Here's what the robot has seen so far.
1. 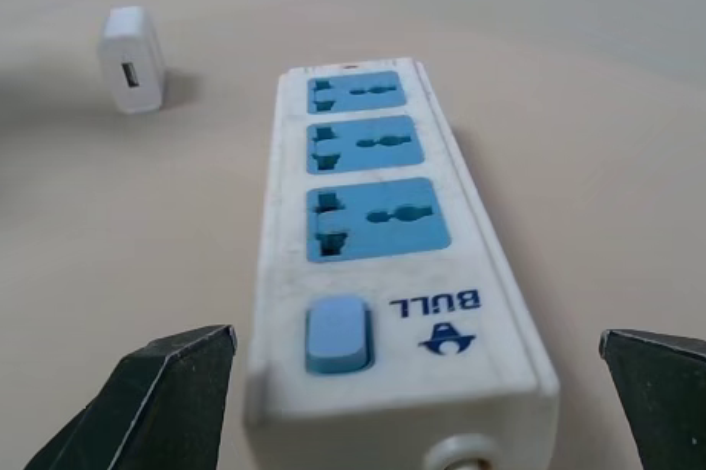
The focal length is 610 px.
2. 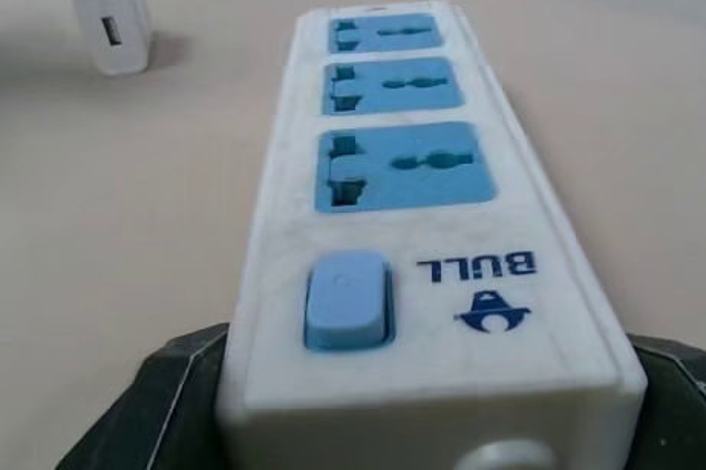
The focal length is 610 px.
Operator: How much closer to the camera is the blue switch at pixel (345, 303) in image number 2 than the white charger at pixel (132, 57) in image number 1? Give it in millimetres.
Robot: 198 mm
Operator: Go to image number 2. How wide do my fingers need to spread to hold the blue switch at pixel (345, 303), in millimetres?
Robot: 12 mm
